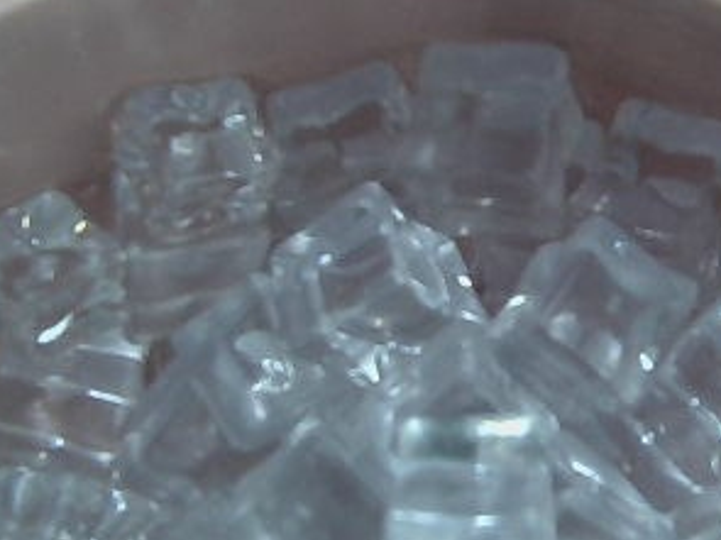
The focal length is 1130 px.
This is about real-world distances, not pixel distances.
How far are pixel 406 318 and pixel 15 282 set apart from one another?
60 mm

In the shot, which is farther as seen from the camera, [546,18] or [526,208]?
[526,208]

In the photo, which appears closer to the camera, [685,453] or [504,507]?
[504,507]

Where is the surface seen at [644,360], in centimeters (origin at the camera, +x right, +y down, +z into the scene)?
(4.2, 1.4, 16.6)

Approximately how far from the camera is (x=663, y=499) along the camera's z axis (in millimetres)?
171

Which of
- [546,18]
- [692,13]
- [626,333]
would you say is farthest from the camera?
[626,333]

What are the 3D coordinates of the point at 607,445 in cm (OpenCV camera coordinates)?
(3.7, 2.7, 16.9)

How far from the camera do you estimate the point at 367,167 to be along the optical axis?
0.174 meters

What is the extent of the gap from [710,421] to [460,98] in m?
0.062

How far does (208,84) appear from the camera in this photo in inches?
6.76

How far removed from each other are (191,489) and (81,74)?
0.225 ft

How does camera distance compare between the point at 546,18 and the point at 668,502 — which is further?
the point at 668,502

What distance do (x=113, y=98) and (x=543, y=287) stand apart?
0.068 m

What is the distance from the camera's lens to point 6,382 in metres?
0.187

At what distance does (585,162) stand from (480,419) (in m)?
0.043

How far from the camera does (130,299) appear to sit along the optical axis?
183 mm

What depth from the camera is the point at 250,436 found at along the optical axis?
18.0cm

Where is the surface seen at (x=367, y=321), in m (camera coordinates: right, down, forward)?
(0.001, 0.008, 0.174)

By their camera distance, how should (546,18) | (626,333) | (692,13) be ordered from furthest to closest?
(626,333), (546,18), (692,13)

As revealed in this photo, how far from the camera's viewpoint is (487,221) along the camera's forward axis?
0.171 m

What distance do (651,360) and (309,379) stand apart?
0.173 ft

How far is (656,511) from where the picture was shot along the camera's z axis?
0.562ft

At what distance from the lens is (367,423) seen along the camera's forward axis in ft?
0.571
